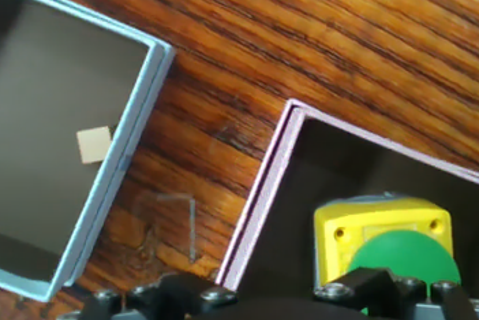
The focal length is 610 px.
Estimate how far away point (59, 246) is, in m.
0.379
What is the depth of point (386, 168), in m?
0.390
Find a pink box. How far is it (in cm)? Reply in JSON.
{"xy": [332, 160], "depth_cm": 38.9}
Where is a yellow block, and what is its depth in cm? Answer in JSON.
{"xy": [351, 220], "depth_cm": 32.4}
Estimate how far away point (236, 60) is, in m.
0.393
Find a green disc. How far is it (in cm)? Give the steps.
Location: (405, 252)
Opposite edges: (362, 247), (455, 263)
Apparent size = sqrt((455 - 362)^2 + (263 - 247)^2) = 94 px
Real size: about 4.7 cm
Depth = focal length * real size / apparent size = 610 * 4.7 / 94 = 30.5 cm
